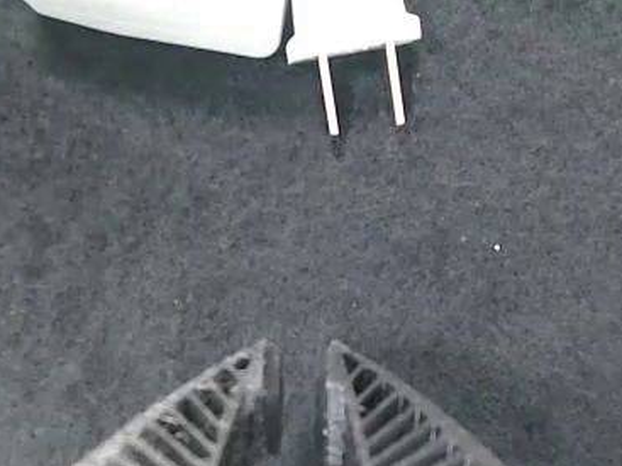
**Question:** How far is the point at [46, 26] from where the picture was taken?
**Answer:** Its depth is about 15.2 cm.

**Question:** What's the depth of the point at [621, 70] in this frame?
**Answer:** 15.0 cm from the camera.

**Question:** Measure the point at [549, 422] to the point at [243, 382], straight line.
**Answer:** roughly 6.0 cm

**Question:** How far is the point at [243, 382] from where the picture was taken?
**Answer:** The depth is 11.3 cm.

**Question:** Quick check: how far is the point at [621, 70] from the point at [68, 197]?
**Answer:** Around 10.9 cm.

